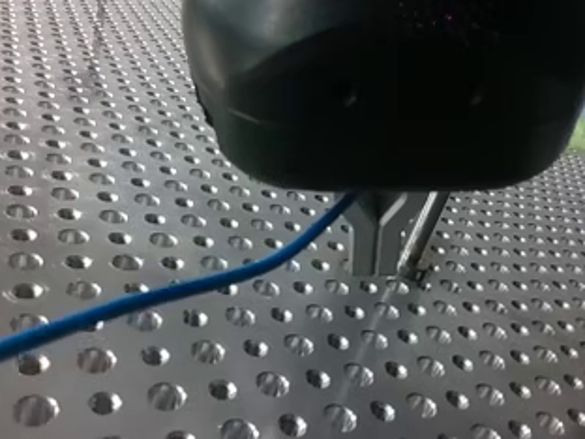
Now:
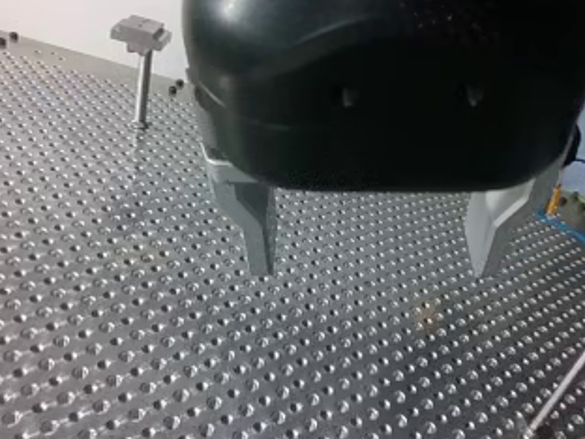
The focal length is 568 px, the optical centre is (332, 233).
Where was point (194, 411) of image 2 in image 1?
out of view
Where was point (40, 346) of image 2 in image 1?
out of view
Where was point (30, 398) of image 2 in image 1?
out of view
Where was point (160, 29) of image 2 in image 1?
out of view
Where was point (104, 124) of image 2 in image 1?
out of view
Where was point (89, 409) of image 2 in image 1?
out of view
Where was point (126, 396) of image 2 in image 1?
out of view
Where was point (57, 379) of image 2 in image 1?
out of view
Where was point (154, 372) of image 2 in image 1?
out of view
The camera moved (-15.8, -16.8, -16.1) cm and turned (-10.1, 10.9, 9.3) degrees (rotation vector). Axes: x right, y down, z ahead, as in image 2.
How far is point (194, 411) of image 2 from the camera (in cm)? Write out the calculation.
Same point in image 1: out of view, so can't triangulate
Estimated depth ≈ 33.8 cm
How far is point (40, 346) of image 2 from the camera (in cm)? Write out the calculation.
Same point in image 1: out of view, so can't triangulate
Estimated depth ≈ 34.6 cm
